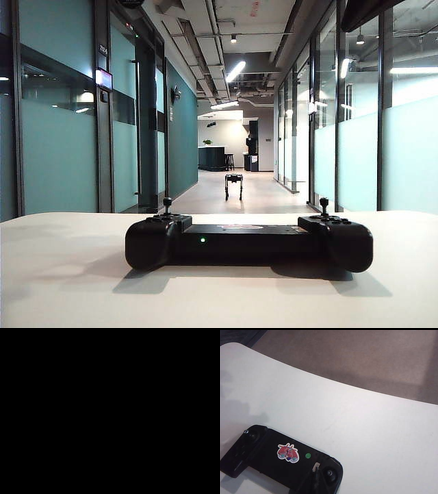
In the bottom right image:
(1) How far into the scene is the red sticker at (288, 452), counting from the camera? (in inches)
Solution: 12.1in
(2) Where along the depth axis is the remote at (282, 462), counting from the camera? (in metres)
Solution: 0.299m
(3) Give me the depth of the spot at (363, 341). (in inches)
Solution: 51.1in
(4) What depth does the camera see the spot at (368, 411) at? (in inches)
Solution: 14.3in
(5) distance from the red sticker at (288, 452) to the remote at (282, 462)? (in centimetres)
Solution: 1.9cm
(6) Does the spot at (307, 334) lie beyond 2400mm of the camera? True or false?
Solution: False
